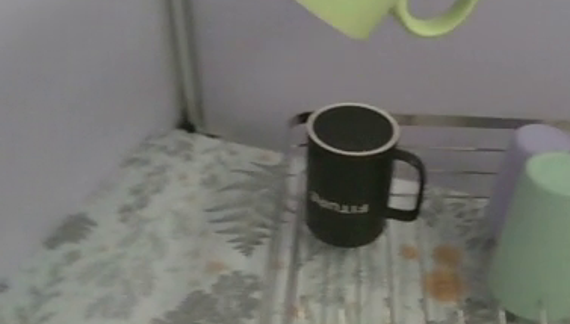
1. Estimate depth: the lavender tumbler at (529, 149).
21.8 inches.
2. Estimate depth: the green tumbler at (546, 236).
19.7 inches.
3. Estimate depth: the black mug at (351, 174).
22.5 inches.
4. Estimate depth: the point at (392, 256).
25.6 inches.
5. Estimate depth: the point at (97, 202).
29.0 inches.
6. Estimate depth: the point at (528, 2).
25.3 inches.
